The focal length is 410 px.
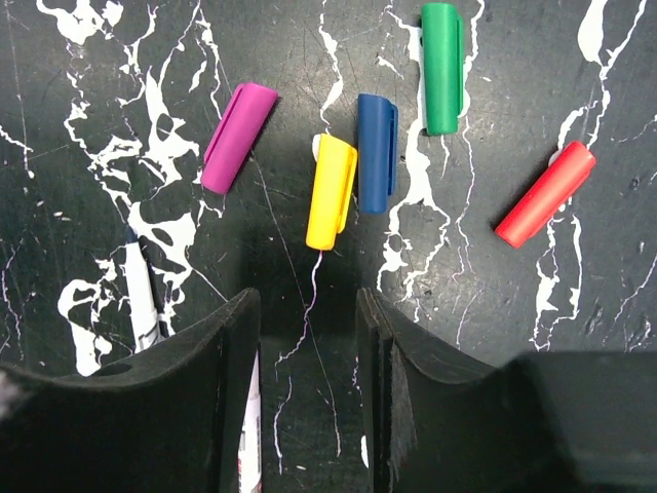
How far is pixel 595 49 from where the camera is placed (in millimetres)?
141

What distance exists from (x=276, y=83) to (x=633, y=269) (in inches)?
6.26

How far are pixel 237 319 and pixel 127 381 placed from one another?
0.164 ft

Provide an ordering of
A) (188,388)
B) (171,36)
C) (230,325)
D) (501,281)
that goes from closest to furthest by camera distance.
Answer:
(188,388) → (230,325) → (171,36) → (501,281)

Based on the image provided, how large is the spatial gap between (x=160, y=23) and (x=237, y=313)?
0.11 m

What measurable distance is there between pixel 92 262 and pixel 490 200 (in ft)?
0.53

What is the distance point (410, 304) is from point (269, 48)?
0.11 m

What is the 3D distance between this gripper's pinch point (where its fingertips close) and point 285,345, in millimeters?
37

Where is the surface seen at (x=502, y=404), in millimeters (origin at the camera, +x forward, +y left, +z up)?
(42, -18, -16)

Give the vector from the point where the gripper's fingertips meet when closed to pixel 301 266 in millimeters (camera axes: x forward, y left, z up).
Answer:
(16, 3, 10)

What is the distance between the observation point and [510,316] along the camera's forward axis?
16.9 centimetres

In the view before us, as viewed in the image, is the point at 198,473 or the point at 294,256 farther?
the point at 294,256

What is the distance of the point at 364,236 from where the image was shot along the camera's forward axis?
0.16 metres

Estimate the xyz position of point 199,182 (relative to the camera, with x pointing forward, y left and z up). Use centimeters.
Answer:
(15.7, 5.0, 2.6)

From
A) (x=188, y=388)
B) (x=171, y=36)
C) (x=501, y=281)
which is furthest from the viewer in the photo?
(x=501, y=281)

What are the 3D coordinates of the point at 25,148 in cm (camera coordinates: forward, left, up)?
(15.5, 11.8, 3.9)

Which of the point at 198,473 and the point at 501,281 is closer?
the point at 198,473

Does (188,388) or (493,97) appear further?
(493,97)

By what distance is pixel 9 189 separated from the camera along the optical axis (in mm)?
159

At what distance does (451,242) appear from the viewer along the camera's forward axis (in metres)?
0.16

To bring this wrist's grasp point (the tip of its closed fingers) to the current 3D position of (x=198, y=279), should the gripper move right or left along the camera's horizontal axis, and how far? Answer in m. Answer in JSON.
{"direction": "left", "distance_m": 0.046}

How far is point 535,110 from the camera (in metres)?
0.15

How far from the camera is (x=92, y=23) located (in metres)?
0.14

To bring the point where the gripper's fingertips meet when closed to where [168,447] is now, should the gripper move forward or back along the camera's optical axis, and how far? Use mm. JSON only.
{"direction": "back", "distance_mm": 87}

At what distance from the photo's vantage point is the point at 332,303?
0.554 feet

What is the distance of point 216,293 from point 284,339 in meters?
0.04

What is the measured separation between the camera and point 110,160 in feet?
0.51
